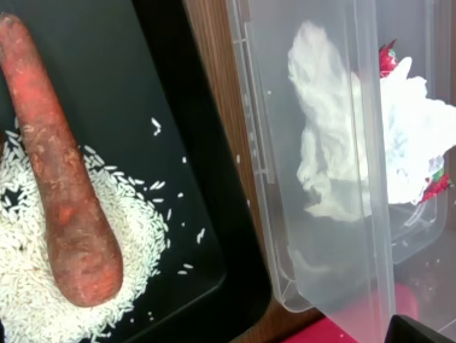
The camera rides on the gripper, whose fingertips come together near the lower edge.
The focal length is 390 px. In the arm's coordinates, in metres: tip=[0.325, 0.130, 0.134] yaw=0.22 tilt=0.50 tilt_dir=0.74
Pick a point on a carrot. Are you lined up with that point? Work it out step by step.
Carrot: at (82, 245)
Spot straight below the gripper: (98, 219)
Offset right in the picture ≈ -0.009 m
Offset up in the picture ≈ -0.011 m
Picture right, in the arm's axes = (cos(yaw), sin(yaw)) = (cos(0.22), sin(0.22)) = (0.976, 0.218)
Picture up, in the arm's axes = (-sin(yaw), cos(yaw)) = (-0.218, 0.976)
Move = offset right · picture right + offset up · picture up = -0.009 · (0.976, 0.218) + (-0.011) · (-0.218, 0.976) = (-0.006, -0.013) m
Goal = tip + move = (0.325, 0.130) + (-0.006, -0.013) = (0.319, 0.117) m
Length of the move = √((-0.006)² + (-0.013)²) = 0.014 m
Lined up (within 0.02 m)? 0.014 < 0.02, so yes
